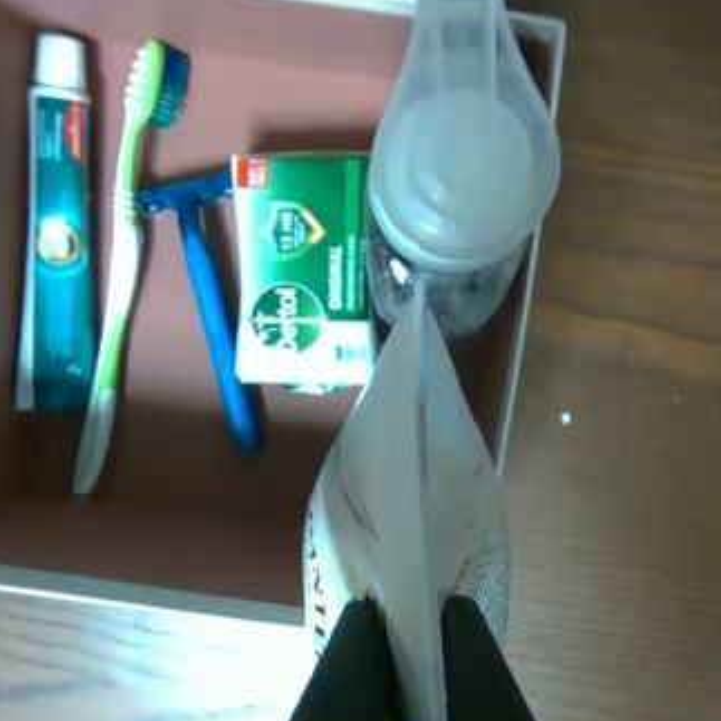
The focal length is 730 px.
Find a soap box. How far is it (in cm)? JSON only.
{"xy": [302, 327], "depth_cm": 27.8}
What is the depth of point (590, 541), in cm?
32.0
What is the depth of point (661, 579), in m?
0.32
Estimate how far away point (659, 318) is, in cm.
30.3
